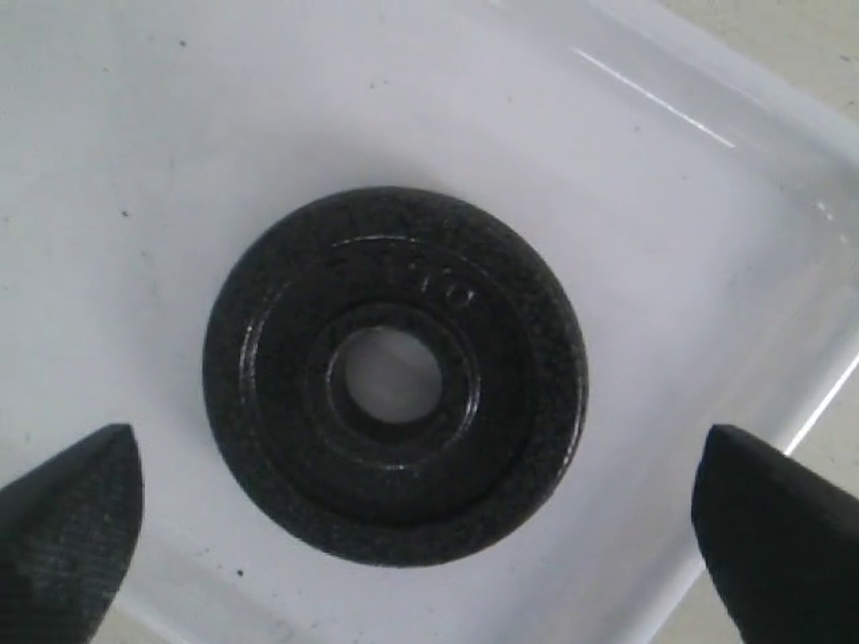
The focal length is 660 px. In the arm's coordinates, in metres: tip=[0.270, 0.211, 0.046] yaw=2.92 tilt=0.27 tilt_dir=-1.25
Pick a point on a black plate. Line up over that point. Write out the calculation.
Black plate: at (392, 377)
Where the gripper would land: (444, 407)
Gap right in the image ~ -0.014 m
Gap up in the image ~ 0.004 m
Image right, in the arm's axes = (cos(yaw), sin(yaw)) = (cos(2.92), sin(2.92)) = (-0.976, 0.220)
Image up, in the arm's axes = (-sin(yaw), cos(yaw)) = (-0.220, -0.976)
Move = gap right * image right + gap up * image up = -0.014 * (-0.976, 0.220) + 0.004 * (-0.220, -0.976) = (0.013, -0.007) m
Goal = tip + move = (0.270, 0.211) + (0.013, -0.007) = (0.283, 0.204) m
Length of the move = sqrt(0.013**2 + (-0.007)**2) = 0.015 m
Already lined up (within 0.02 m)? 0.015 < 0.02, so yes
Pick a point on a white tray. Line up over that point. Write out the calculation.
White tray: at (163, 149)
Where the gripper would land: (444, 407)
Gap right in the image ~ -0.077 m
Gap up in the image ~ 0.061 m
Image right, in the arm's axes = (cos(yaw), sin(yaw)) = (cos(2.92), sin(2.92)) = (-0.976, 0.220)
Image up, in the arm's axes = (-sin(yaw), cos(yaw)) = (-0.220, -0.976)
Move = gap right * image right + gap up * image up = -0.077 * (-0.976, 0.220) + 0.061 * (-0.220, -0.976) = (0.062, -0.076) m
Goal = tip + move = (0.270, 0.211) + (0.062, -0.076) = (0.332, 0.135) m
Length of the move = sqrt(0.062**2 + (-0.076)**2) = 0.098 m
Already lined up (within 0.02 m)? 0.098 >= 0.02, so no
